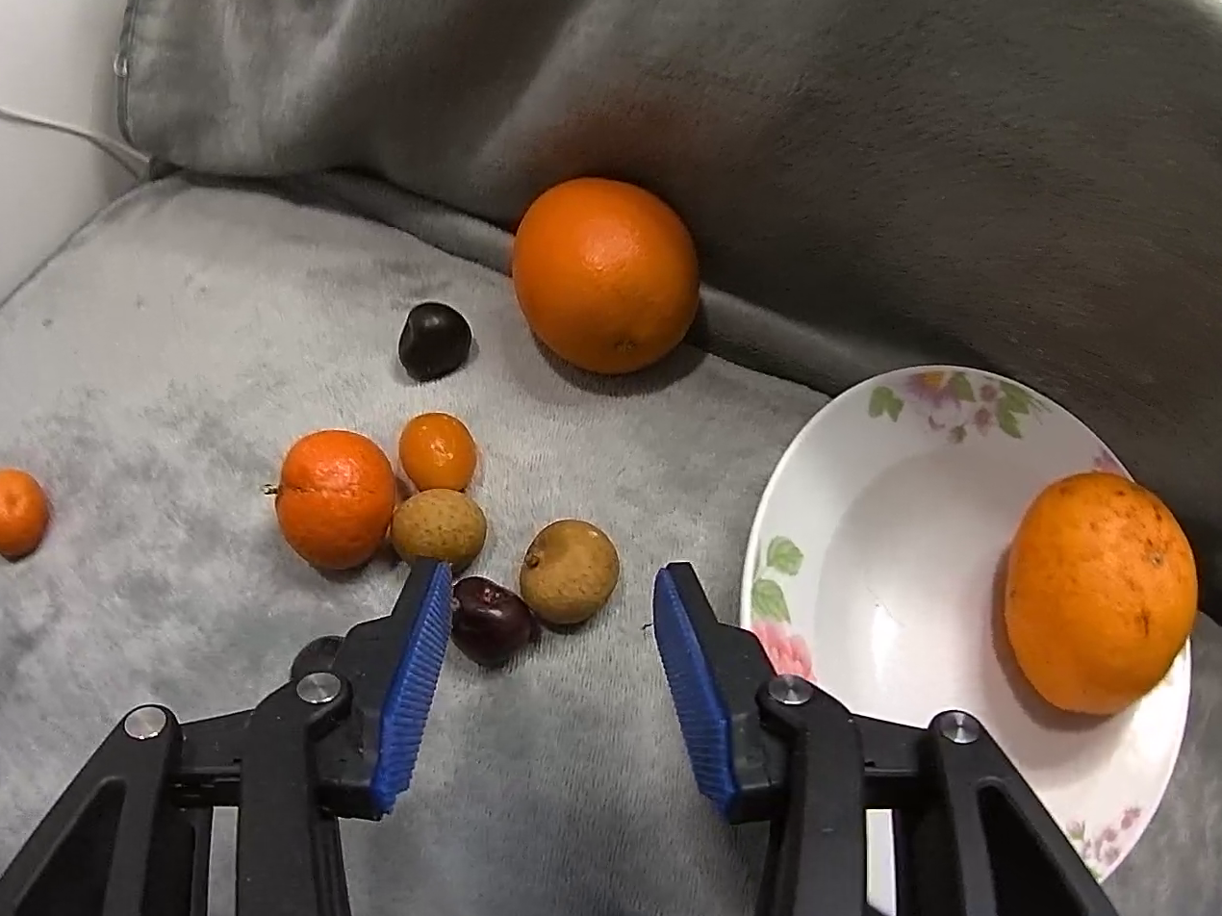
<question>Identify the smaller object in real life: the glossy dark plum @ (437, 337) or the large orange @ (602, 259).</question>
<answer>The glossy dark plum</answer>
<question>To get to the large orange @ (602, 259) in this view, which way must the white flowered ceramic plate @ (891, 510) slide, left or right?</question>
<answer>Left</answer>
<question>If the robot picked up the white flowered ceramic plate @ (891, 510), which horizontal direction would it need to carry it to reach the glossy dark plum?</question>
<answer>Left</answer>
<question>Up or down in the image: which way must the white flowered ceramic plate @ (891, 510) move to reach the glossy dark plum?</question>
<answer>Up</answer>
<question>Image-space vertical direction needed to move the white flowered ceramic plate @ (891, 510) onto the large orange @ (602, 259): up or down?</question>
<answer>Up</answer>
